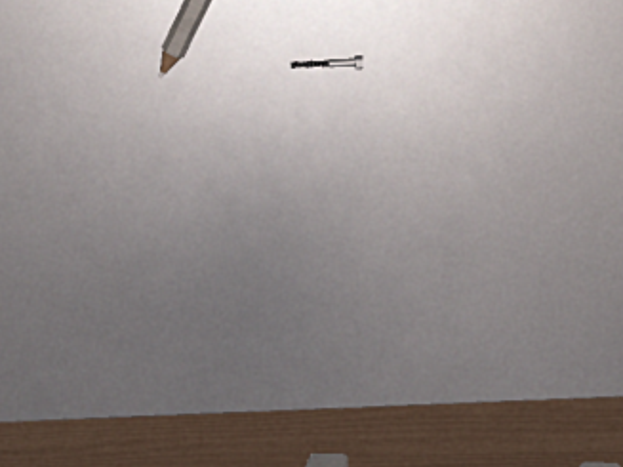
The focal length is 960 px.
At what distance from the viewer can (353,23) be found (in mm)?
352

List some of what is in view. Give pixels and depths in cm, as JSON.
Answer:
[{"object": "bolt", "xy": [330, 63], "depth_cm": 35.4}]

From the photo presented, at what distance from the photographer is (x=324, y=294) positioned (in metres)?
0.396

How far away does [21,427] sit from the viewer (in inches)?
59.91

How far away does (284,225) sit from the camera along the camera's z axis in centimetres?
38.3

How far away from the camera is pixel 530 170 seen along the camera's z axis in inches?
14.88

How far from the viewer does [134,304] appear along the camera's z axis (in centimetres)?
39.4

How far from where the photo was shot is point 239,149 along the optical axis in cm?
37.0

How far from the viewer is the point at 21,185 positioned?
14.65 inches
